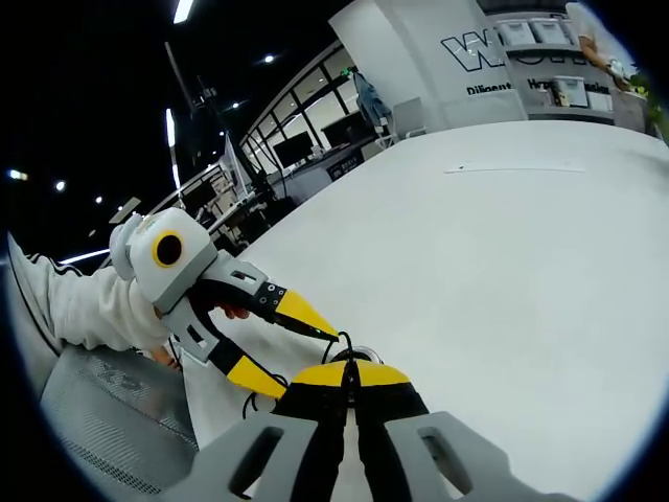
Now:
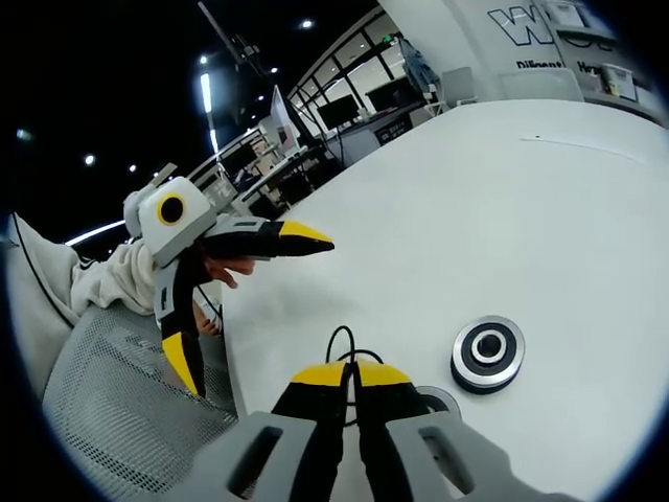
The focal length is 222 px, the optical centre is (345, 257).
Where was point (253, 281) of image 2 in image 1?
hidden
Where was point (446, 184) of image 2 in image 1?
[364, 229]
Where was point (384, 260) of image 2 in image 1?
hidden
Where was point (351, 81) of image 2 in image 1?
[308, 116]
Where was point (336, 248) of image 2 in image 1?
hidden
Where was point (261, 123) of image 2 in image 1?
[222, 160]
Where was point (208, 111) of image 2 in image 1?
[171, 147]
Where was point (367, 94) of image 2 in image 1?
[323, 130]
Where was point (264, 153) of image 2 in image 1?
[224, 190]
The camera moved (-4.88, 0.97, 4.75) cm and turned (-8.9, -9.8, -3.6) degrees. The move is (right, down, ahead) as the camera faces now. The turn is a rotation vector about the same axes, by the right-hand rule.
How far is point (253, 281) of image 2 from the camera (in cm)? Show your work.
In image 1: hidden, so can't triangulate
Depth: about 33.9 cm
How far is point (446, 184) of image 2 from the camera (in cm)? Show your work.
In image 1: (364, 229)
Lens distortion: too large to triangulate
Depth: about 27.0 cm
